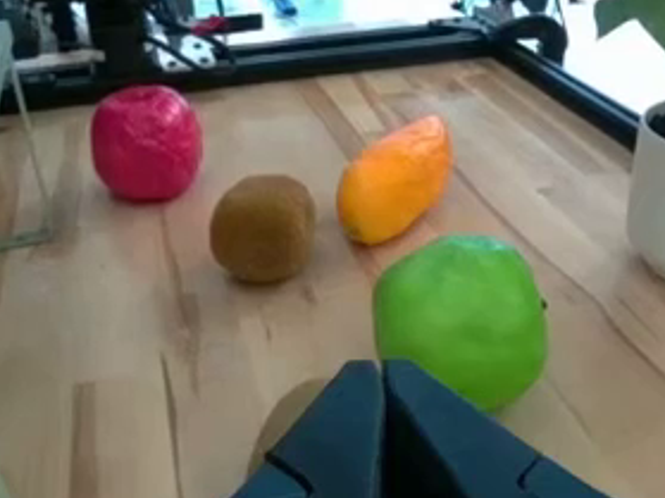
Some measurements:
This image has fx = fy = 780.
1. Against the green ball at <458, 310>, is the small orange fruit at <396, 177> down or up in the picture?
Up
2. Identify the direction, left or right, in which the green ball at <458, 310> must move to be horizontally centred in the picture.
Left
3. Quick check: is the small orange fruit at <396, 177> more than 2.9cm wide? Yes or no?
Yes
